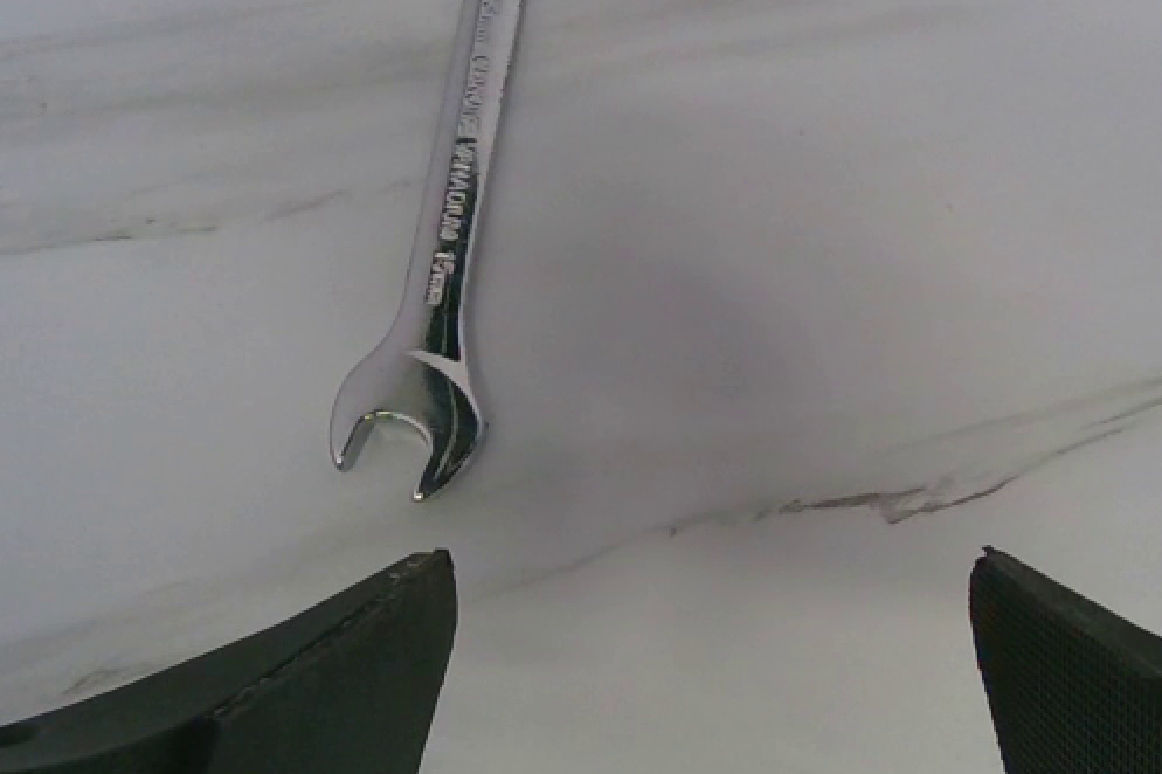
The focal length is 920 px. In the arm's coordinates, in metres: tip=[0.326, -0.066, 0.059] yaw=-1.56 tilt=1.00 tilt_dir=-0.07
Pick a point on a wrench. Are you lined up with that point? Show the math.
Wrench: at (412, 382)
Where the gripper would land if lowered vertically: (653, 565)
Error right in the image: about -0.053 m
Error up in the image: about 0.040 m
Image right, in the arm's axes = (cos(yaw), sin(yaw)) = (cos(-1.56), sin(-1.56)) = (0.011, -1.000)
Image up, in the arm's axes = (-sin(yaw), cos(yaw)) = (1.000, 0.011)
Move = error right * image right + error up * image up = -0.053 * (0.011, -1.000) + 0.040 * (1.000, 0.011) = (0.039, 0.053) m
New position = tip + move = (0.326, -0.066) + (0.039, 0.053) = (0.365, -0.013) m
Distance to move = sqrt(0.039^2 + 0.053^2) = 0.066 m
Lined up (within 0.02 m)? 0.066 >= 0.02, so no
